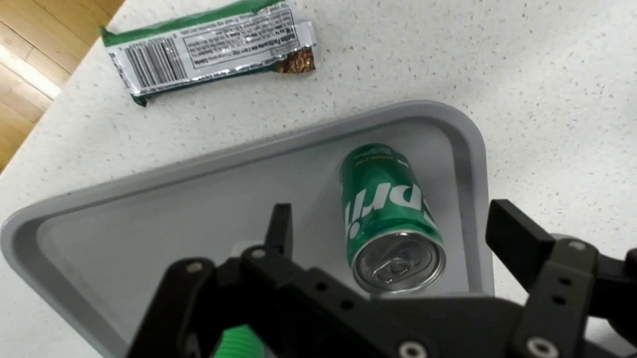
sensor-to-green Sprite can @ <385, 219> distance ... 8 inches
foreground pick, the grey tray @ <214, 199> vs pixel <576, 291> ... Pixel <576, 291>
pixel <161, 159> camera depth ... 11 inches
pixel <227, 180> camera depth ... 12 inches
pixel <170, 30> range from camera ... 9 inches
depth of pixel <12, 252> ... 12 inches
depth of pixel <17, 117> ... 46 inches
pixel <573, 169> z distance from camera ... 12 inches
